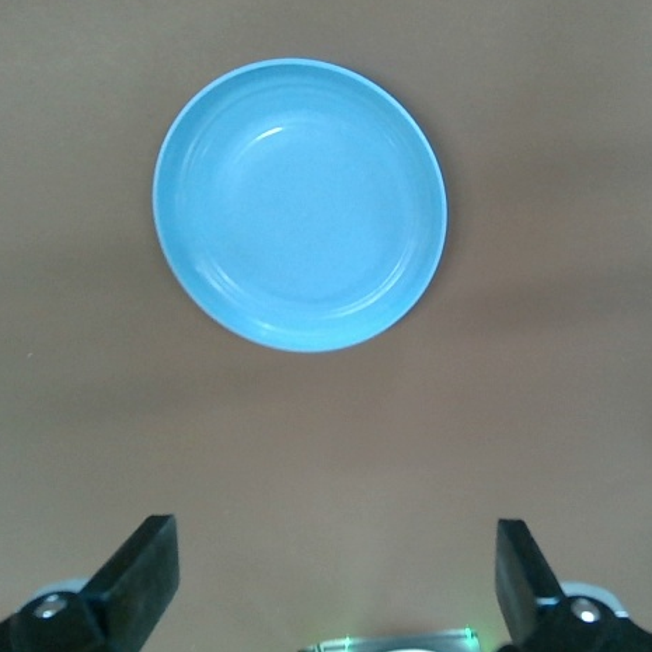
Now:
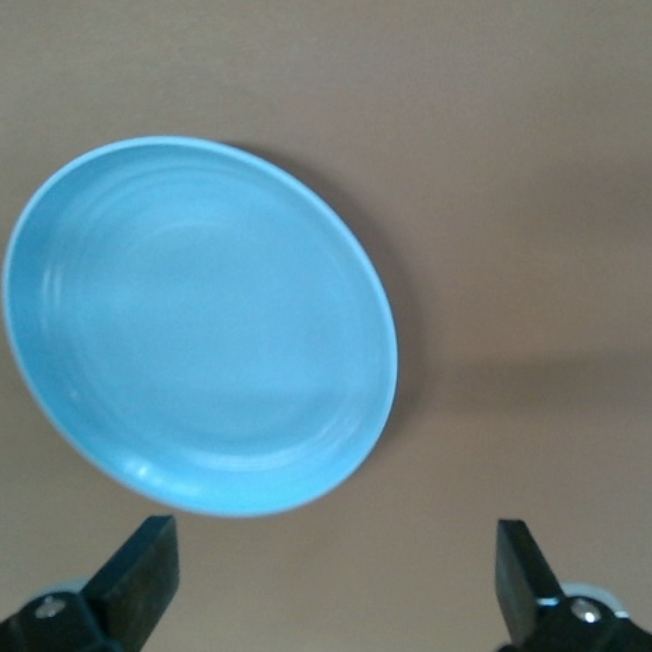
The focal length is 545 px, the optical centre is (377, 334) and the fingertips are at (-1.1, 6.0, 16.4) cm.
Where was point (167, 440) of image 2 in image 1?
[271, 305]
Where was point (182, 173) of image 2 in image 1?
[282, 89]
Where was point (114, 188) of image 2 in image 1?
[230, 106]
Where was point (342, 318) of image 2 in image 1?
[401, 191]
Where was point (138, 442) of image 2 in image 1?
[250, 308]
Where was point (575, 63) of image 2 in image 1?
out of view
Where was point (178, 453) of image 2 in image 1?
[280, 313]
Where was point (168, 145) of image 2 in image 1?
[275, 65]
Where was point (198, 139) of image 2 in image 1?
[301, 58]
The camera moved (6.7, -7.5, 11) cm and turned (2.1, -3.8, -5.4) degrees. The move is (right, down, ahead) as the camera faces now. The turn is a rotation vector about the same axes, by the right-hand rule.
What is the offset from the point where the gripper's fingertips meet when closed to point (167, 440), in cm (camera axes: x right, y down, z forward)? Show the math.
Match in image 1: (271, 305)
Lens distortion: small
Corrected for the turn = (271, 305) rotated by (-2.1, 3.8, 5.4) degrees = (310, 317)
Parallax in x = 310 − 167 = 143 px
Pixels from centre = 310 − 377 = -67 px
Depth = (focal length × move right − pixels from centre × move ahead) / parallax = (545 × 6.7 − (-67) × 11) / 143 = (3651.5 − (-737)) / 143 = 4388.5 / 143 = 30.7 cm
Right of the camera = (x − centre x) × depth / focal length = (167 − 377) × 30.7 / 545 = -11.8 cm
Down from the camera = (y − centre y) × depth / focal length = (440 − 334) × 30.7 / 545 = 6.0 cm
From the fingertips = (right, down, depth) − fingertips = (-11.8, 6.0, 30.7) − (-1.1, 6.0, 16.4) = (-10.7, 0.0, 14.3) cm
Would the fingertips close on that exact spot? no
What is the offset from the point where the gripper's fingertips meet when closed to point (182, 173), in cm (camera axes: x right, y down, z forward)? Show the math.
Match in image 1: (282, 89)
Lens distortion: small
Corrected for the turn = (282, 89) rotated by (-2.1, 3.8, 5.4) degrees = (342, 108)
Parallax in x = 342 − 182 = 160 px
Pixels from centre = 342 − 377 = -35 px
Depth = (focal length × move right − pixels from centre × move ahead) / parallax = (545 × 6.7 − (-35) × 11) / 160 = (3651.5 − (-385)) / 160 = 4036.5 / 160 = 25.2 cm
Right of the camera = (x − centre x) × depth / focal length = (182 − 377) × 25.2 / 545 = -9.0 cm
Down from the camera = (y − centre y) × depth / focal length = (173 − 334) × 25.2 / 545 = -7.4 cm
From the fingertips = (right, down, depth) − fingertips = (-9.0, -7.4, 25.2) − (-1.1, 6.0, 16.4) = (-7.9, -13.4, 8.8) cm
Would the fingertips close on that exact spot? no
